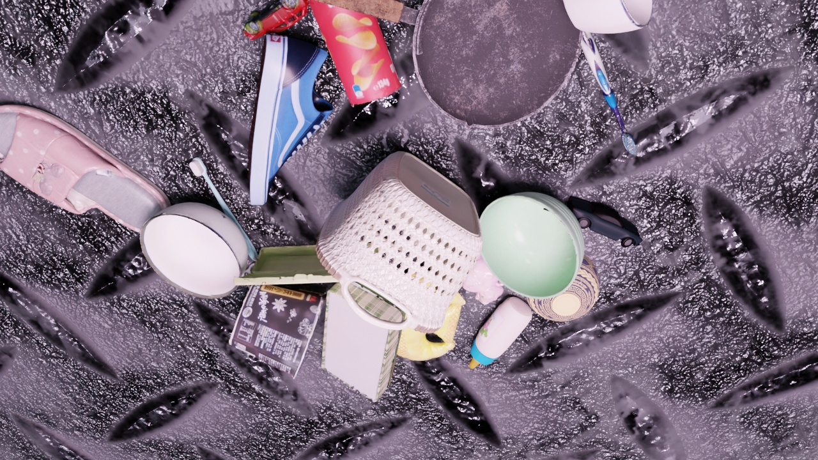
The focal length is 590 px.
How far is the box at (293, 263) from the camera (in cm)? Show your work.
Endpoints: (234, 284), (338, 281)
Physical size ≈ 14.8 cm
Apparent size = √((338 − 234)² + (284 − 281)²) = 104 px
Distance from the camera = focal length × physical size / apparent size = 590 × 14.8 / 104 = 84.0 cm
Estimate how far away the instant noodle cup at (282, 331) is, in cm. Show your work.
Endpoints: (300, 290), (271, 366)
Physical size ≈ 12.1 cm
Apparent size = √((300 − 271)² + (366 − 290)²) = 81 px
Distance from the camera = focal length × physical size / apparent size = 590 × 12.1 / 81 = 88.1 cm
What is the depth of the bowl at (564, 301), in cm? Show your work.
Endpoints: (533, 311), (595, 267)
Physical size ≈ 11.1 cm
Apparent size = √((595 − 533)² + (311 − 267)²) = 76 px
Distance from the camera = focal length × physical size / apparent size = 590 × 11.1 / 76 = 86.2 cm
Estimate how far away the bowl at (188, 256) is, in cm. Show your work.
Endpoints: (141, 250), (248, 250)
Physical size ≈ 15.4 cm
Apparent size = 248 − 141 = 107 px
Distance from the camera = focal length × physical size / apparent size = 590 × 15.4 / 107 = 84.9 cm
